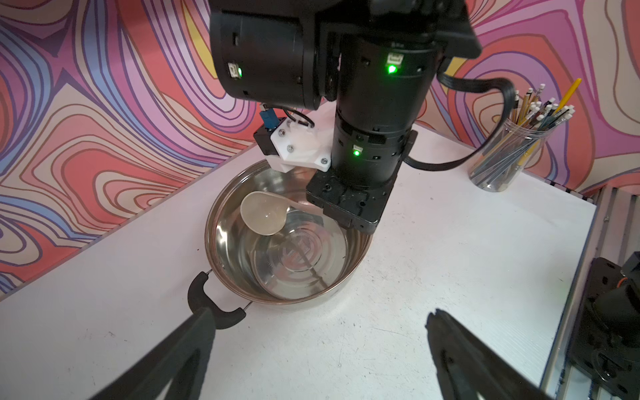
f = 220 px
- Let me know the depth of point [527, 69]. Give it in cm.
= 47.4
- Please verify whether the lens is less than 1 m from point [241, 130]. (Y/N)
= Y.
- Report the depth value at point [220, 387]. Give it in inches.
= 12.5
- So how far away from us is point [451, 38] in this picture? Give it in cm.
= 11.2
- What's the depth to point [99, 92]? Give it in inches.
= 15.9
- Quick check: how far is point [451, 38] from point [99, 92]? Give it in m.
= 0.561
